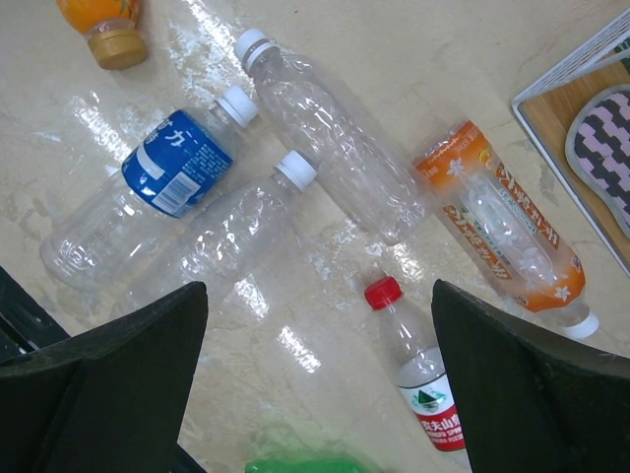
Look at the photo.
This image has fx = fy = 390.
**Suppose someone mistakenly exchanged the positions of the orange bottle at column 105, row 22 and the red cap at column 384, row 293. Would the orange bottle at column 105, row 22 end up on the right or left of the red cap at column 384, row 293 from this camera's view?**
right

**Looking from the camera, where would a wedge on the red cap at column 384, row 293 stop it from drifting sideways into the orange bottle at column 105, row 22, left or right?**
left

**In pixel coordinates where y counts downward from the top row, which of the red cap at column 384, row 293 or the orange bottle at column 105, row 22 has the larger y value?**
the red cap

